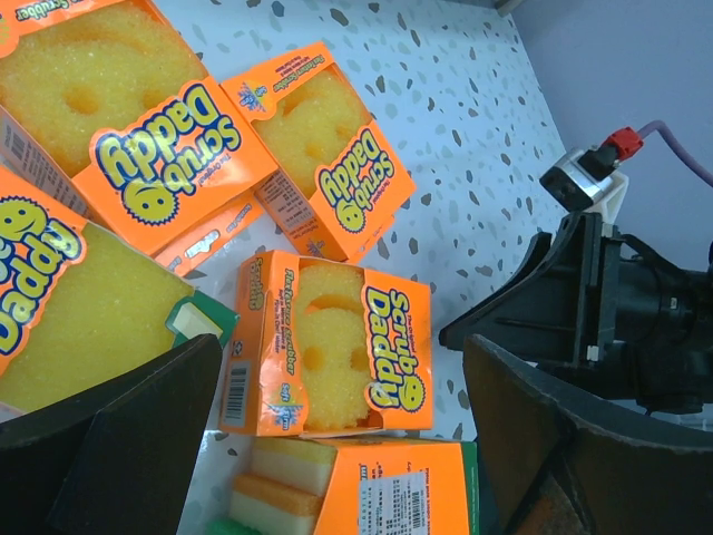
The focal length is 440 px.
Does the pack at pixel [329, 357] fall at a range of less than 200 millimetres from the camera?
no
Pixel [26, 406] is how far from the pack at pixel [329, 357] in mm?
148 millimetres
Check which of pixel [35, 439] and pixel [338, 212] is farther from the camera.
pixel [338, 212]
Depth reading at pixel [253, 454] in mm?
251 millimetres
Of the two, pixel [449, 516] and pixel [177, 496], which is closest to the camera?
pixel [177, 496]
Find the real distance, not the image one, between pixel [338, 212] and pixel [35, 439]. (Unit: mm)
234 millimetres
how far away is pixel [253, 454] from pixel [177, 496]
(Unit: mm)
148 millimetres
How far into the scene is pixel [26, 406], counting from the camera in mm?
144 millimetres
